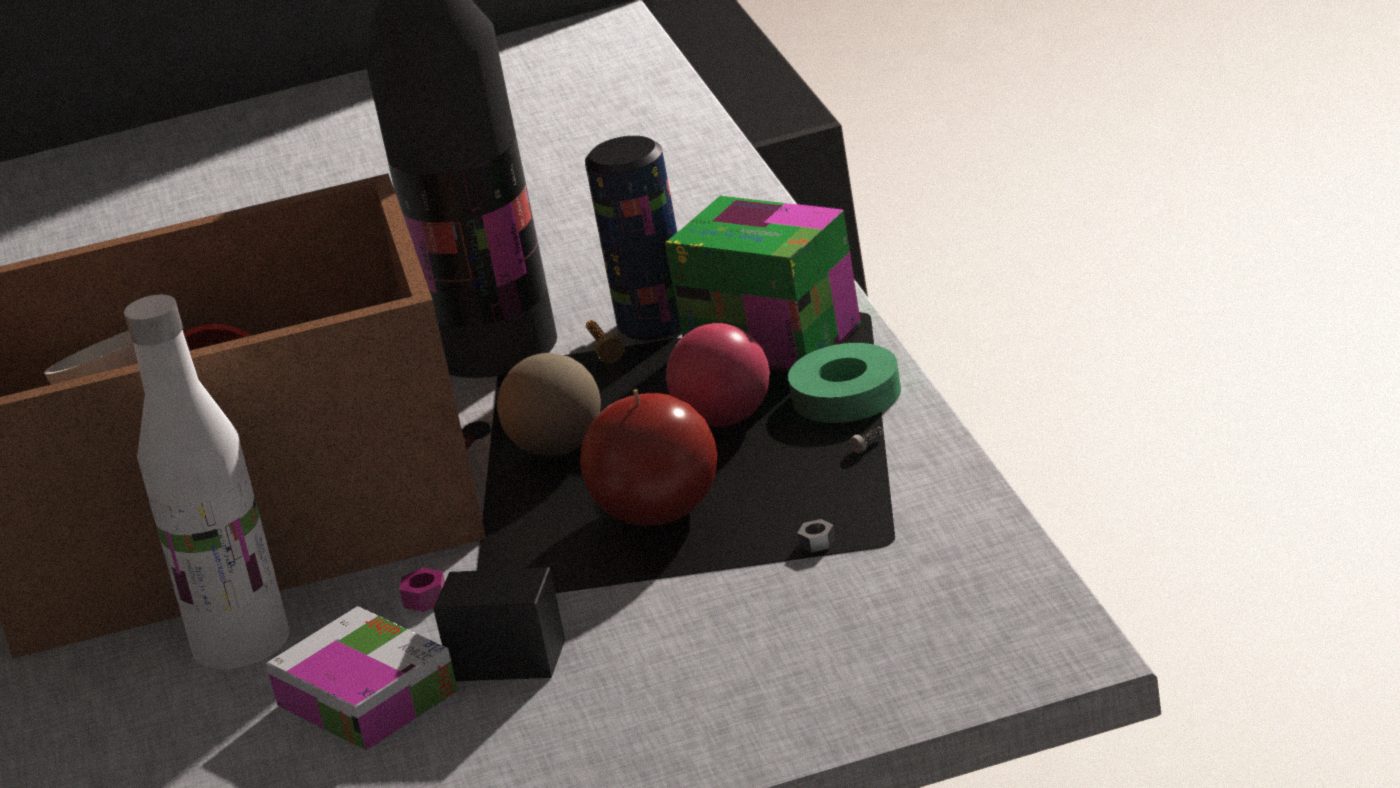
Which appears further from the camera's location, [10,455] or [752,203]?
[752,203]

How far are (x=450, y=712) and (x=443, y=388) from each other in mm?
218

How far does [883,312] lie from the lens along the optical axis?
13.131 ft

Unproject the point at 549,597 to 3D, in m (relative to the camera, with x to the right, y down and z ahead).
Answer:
(-0.087, 0.118, 1.912)

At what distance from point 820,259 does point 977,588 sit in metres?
0.330

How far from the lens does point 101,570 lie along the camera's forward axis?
2.009 meters

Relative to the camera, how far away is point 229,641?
1964 mm

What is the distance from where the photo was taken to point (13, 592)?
2.003m

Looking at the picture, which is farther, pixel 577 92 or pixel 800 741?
pixel 577 92

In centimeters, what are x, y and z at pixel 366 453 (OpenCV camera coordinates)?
(-20.4, 3.6, 201.3)

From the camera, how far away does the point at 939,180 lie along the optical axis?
4.300 meters

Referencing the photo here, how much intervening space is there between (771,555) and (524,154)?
2.202 feet

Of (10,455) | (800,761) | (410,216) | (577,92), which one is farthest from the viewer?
(577,92)

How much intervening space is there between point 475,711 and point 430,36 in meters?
0.484

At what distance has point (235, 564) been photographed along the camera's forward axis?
6.376 ft

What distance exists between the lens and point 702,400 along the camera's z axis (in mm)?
2098

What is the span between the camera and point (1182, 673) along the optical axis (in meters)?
3.236
